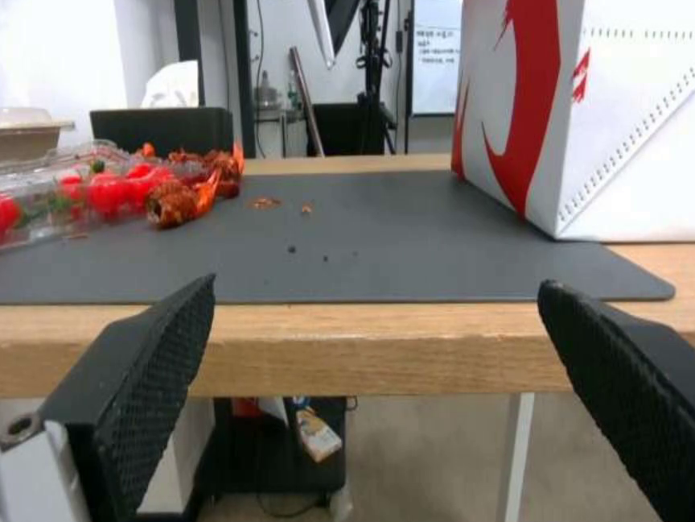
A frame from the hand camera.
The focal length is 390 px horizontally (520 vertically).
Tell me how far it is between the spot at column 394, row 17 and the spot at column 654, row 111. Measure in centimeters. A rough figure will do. 244 cm
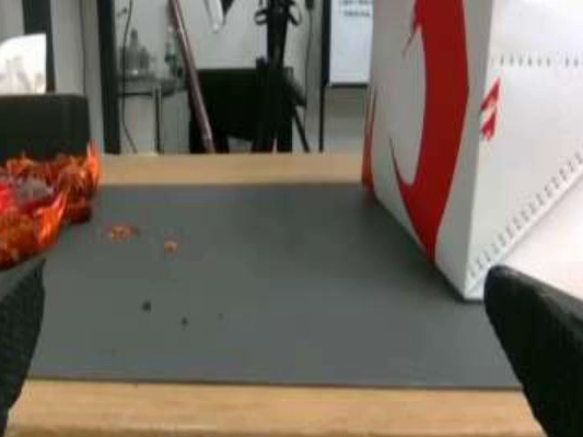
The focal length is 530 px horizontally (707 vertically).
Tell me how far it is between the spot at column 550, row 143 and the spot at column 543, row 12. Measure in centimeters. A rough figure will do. 5 cm
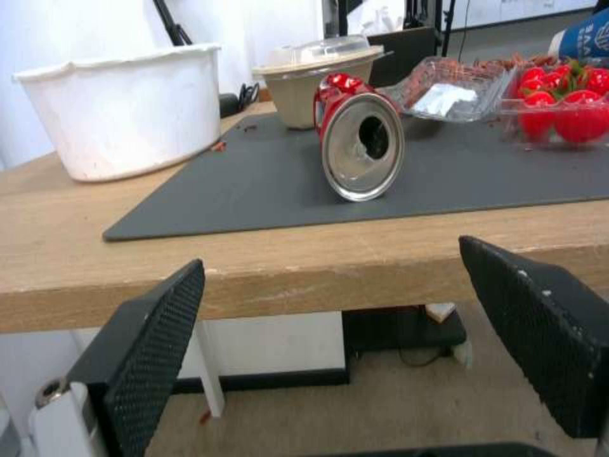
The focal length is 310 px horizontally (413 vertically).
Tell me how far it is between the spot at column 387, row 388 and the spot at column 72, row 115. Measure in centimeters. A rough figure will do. 101 cm
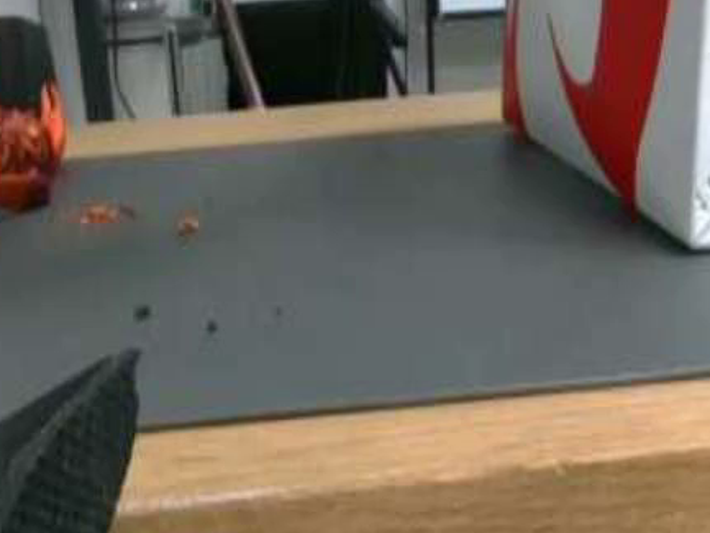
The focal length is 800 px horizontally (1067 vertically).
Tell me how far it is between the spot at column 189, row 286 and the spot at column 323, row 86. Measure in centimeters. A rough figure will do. 254 cm
